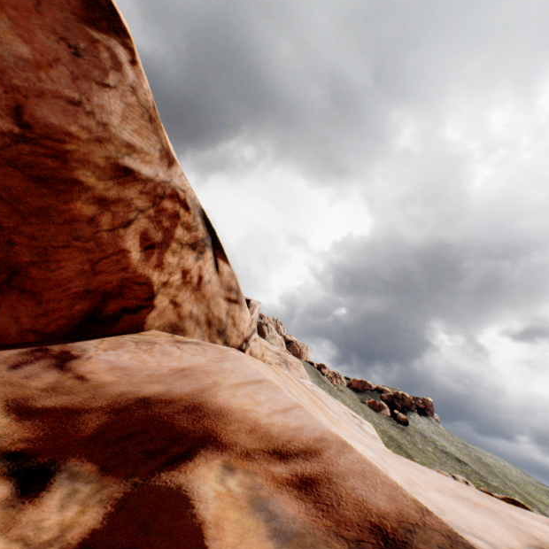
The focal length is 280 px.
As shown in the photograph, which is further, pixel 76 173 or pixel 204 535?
pixel 76 173

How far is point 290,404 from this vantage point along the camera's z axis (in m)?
3.45

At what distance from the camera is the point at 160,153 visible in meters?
6.58

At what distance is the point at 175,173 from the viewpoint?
6.94m

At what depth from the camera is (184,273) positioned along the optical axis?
23.5 feet

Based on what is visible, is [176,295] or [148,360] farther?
[176,295]

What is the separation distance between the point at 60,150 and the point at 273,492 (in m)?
6.28

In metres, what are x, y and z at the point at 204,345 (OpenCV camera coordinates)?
(-1.37, 1.40, 5.58)

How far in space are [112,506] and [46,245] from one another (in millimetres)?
5035

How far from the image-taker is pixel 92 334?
5.73 metres

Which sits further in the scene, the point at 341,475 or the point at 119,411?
the point at 119,411

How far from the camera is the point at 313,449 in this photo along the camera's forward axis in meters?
2.61

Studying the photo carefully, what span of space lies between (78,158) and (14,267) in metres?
2.29

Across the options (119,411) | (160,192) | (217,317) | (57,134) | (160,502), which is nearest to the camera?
(160,502)

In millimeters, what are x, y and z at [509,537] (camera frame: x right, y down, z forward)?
(2100, 2354, 2558)

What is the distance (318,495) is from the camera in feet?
6.84

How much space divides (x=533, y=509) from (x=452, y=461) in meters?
16.0

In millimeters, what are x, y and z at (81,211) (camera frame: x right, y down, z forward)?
(-3705, -1212, 5416)

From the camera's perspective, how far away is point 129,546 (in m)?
1.62

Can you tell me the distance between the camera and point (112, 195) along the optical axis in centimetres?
583

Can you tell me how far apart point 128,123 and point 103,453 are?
636 centimetres

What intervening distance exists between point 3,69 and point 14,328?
4515 millimetres

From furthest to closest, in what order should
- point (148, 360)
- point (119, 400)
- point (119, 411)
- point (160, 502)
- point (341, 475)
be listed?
point (148, 360)
point (119, 400)
point (119, 411)
point (341, 475)
point (160, 502)
